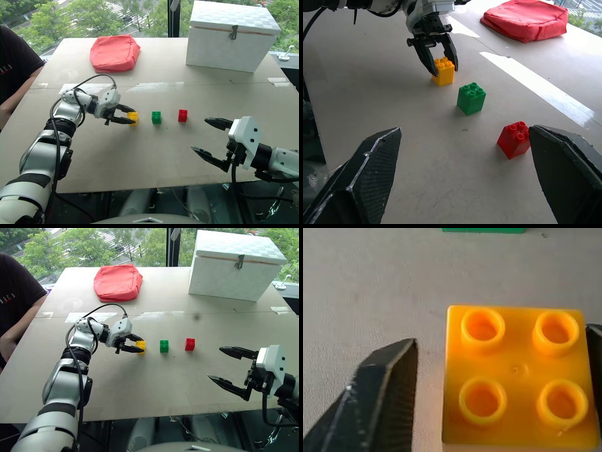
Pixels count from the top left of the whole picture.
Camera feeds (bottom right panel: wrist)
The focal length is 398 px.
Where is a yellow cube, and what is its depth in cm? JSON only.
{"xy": [519, 387], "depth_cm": 8.6}
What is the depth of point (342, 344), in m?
0.122
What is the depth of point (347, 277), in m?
0.133
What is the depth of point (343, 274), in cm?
13.4
